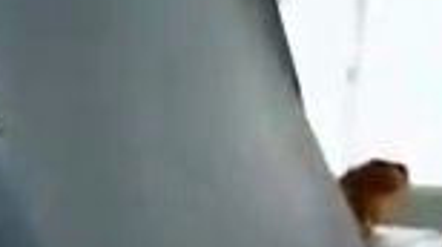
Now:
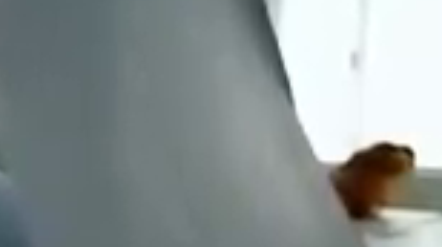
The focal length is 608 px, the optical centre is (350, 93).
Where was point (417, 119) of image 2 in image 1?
[412, 134]
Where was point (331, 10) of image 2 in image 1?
[328, 24]
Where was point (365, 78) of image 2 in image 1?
[361, 93]
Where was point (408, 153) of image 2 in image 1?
[402, 171]
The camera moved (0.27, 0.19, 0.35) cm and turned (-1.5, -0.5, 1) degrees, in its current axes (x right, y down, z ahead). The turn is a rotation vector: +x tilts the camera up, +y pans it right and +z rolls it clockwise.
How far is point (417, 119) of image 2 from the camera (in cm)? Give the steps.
In image 1: (412, 134)
Lens distortion: small
Without the rotation = (412, 134) rotated by (1.5, 0.5, -1) degrees = (418, 117)
Shift in y = 117 − 119 = -2 px, too small to triangulate
Depth ≈ 273.0 cm
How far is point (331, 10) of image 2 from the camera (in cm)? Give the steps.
In image 1: (328, 24)
Lens distortion: small
Without the rotation = (328, 24) rotated by (1.5, 0.5, -1) degrees = (332, 8)
Shift in y = 8 − 10 = -2 px, too small to triangulate
Depth ≈ 303.6 cm
